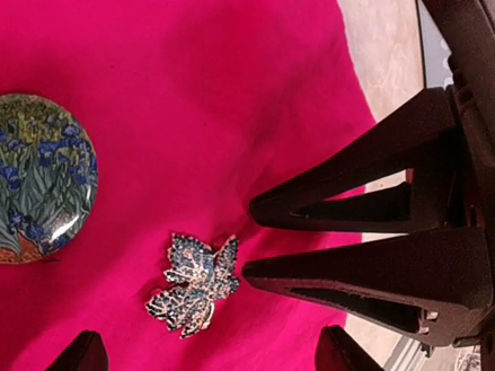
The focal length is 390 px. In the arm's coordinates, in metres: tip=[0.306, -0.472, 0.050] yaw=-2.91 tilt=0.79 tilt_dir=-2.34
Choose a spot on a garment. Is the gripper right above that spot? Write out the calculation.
Garment: pixel (162, 7)
Spot straight below the gripper: (137, 308)
Error right in the picture ≈ 0.009 m
Error up in the picture ≈ 0.094 m
Picture right, in the arm's axes = (cos(yaw), sin(yaw)) = (cos(-2.91), sin(-2.91)) = (-0.973, -0.230)
Picture up, in the arm's axes = (-sin(yaw), cos(yaw)) = (0.230, -0.973)
Move = error right * picture right + error up * picture up = 0.009 * (-0.973, -0.230) + 0.094 * (0.230, -0.973) = (0.013, -0.094) m
New position = tip + move = (0.306, -0.472) + (0.013, -0.094) = (0.319, -0.566) m
Distance to move = sqrt(0.013^2 + (-0.094)^2) = 0.095 m
Lined up (within 0.02 m)? 0.095 >= 0.02, so no
